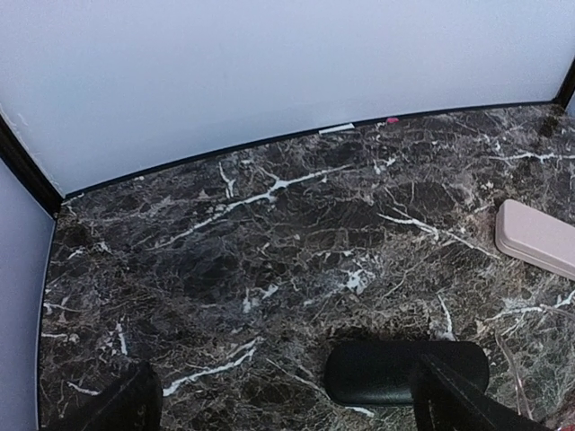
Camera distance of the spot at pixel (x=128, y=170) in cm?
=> 46.6 centimetres.
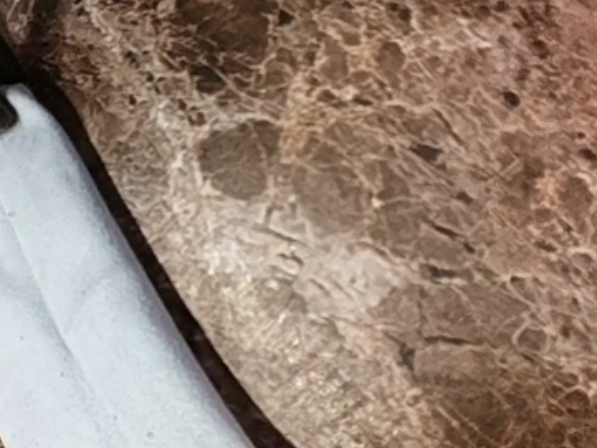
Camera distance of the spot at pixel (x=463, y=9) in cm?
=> 9.3 centimetres.
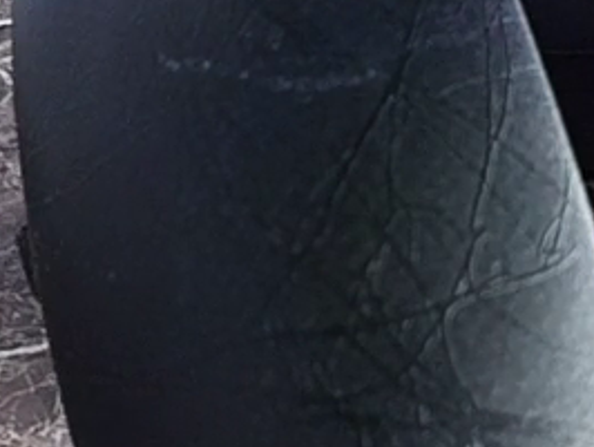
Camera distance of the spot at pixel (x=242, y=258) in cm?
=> 7.4 centimetres.
